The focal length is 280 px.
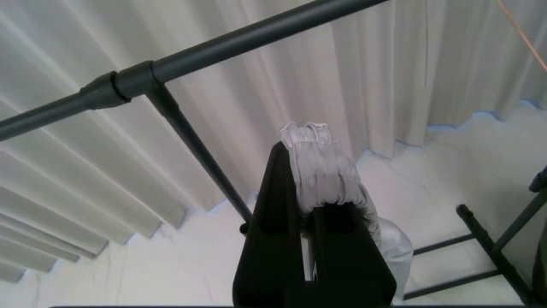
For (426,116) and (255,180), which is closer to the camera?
(426,116)

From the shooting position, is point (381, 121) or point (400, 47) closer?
point (400, 47)

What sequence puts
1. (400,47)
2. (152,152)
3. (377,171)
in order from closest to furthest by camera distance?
(400,47)
(152,152)
(377,171)

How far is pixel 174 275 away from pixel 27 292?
3.034 ft

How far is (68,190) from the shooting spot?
1.183 meters

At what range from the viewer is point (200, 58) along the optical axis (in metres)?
0.221

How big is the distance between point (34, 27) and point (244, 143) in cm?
78.5

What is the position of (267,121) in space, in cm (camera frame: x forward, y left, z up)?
(119.6, 0.5, 14.1)

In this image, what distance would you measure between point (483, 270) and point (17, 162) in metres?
1.783

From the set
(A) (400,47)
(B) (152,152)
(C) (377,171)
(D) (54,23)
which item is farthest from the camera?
(C) (377,171)

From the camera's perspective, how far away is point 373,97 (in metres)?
1.170

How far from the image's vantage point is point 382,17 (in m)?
0.897

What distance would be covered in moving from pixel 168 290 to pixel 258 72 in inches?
43.29

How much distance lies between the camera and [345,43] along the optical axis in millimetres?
972

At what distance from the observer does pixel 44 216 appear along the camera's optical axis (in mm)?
1301

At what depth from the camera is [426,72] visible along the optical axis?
3.536 feet

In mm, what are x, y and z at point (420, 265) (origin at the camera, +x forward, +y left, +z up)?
(1087, -602, -438)

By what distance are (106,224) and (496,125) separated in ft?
6.680

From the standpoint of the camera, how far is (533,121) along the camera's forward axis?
130.7 cm

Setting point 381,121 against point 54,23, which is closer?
point 54,23

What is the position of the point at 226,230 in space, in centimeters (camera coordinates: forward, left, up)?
(144.2, 22.2, -39.2)

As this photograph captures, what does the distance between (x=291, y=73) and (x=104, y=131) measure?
75.0 cm

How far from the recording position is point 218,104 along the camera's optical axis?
1075 mm
